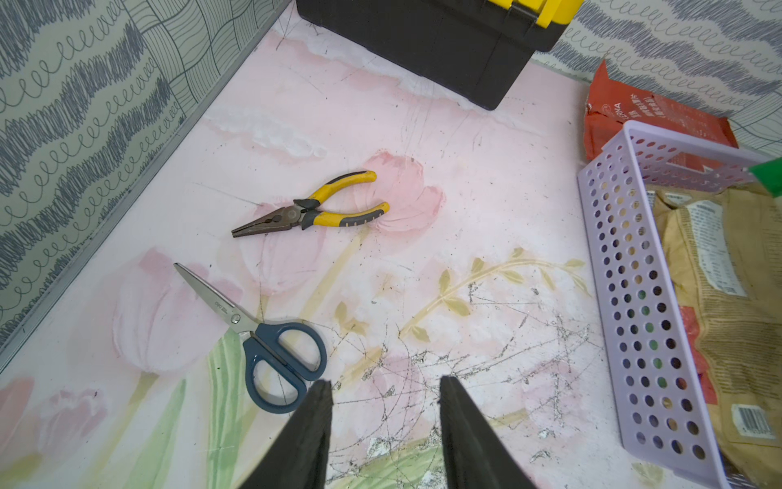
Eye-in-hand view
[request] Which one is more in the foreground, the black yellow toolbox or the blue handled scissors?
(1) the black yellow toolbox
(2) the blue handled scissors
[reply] (2) the blue handled scissors
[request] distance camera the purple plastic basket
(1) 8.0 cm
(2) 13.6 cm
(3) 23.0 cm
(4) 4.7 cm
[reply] (3) 23.0 cm
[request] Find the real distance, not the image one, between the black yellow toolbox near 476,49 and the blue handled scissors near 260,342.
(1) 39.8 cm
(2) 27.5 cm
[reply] (1) 39.8 cm
